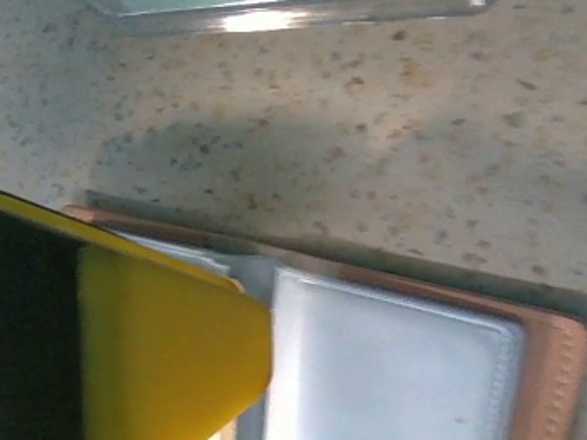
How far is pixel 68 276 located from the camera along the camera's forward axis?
0.256 ft

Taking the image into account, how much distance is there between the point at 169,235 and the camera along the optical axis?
7.79 inches

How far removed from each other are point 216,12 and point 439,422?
0.389 ft

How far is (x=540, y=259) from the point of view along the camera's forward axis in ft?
0.48

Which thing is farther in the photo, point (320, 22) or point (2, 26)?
point (2, 26)

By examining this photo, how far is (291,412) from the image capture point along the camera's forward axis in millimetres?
172

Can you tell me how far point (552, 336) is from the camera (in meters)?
0.14

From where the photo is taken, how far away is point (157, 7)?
18.6 cm

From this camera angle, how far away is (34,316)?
3.02 inches

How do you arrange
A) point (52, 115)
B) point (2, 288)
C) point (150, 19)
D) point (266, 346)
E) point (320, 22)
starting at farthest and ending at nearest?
1. point (52, 115)
2. point (150, 19)
3. point (320, 22)
4. point (266, 346)
5. point (2, 288)

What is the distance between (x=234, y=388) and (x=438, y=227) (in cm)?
7.6

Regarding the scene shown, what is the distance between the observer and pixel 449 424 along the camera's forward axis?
0.15 meters

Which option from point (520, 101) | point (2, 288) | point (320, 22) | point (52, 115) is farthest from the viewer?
point (52, 115)

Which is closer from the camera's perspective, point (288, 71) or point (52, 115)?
point (288, 71)

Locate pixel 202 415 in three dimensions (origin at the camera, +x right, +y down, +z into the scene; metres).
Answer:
(-0.013, 0.028, 0.092)

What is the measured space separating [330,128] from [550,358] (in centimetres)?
7.5

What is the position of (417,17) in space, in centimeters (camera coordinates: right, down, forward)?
(2.7, -4.4, 15.3)

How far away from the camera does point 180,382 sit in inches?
3.49

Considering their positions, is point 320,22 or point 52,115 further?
point 52,115

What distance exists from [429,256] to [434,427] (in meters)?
0.04

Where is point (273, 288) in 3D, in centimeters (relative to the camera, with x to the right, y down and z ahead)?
(-0.5, 1.8, 17.4)
